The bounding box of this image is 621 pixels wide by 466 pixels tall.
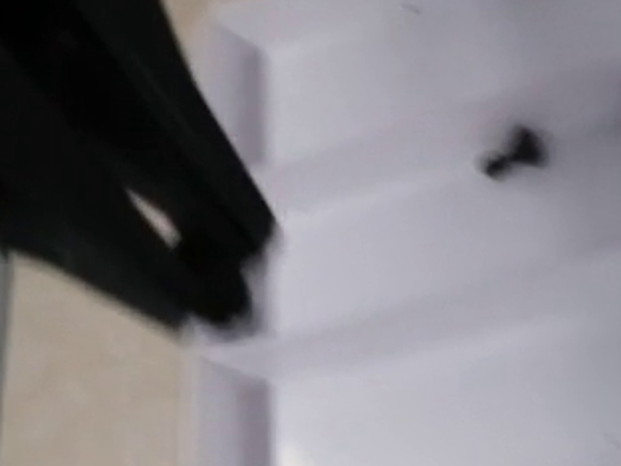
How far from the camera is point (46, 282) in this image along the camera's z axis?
48.2 cm

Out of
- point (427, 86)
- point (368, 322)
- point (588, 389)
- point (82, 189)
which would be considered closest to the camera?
point (82, 189)

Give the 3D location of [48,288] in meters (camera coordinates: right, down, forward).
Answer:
(-0.126, 0.026, 0.480)

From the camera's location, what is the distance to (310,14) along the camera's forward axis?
48.0 centimetres

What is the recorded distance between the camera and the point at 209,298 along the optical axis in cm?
18.7

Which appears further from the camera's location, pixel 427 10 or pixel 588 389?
pixel 427 10

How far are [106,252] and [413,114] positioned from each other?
0.272m

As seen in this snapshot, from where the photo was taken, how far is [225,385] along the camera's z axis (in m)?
0.388

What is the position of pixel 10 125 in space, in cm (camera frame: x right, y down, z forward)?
(-5.3, -1.9, 17.5)

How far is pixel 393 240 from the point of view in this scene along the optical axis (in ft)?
1.333

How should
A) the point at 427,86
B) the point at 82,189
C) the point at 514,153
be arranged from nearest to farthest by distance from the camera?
the point at 82,189 < the point at 514,153 < the point at 427,86

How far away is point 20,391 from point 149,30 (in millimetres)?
302

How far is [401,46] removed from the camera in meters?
0.463

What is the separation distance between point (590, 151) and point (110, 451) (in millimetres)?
231

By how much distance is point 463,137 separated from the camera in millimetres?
405

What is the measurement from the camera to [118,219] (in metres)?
0.182

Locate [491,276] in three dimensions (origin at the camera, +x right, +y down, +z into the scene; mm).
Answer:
(68, 16, 378)

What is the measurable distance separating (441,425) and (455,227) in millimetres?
84

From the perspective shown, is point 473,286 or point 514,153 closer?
point 473,286

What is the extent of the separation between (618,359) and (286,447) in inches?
5.00

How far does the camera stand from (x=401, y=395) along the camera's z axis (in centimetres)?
36.8

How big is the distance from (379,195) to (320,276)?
0.043 meters

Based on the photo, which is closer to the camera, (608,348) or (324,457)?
(608,348)
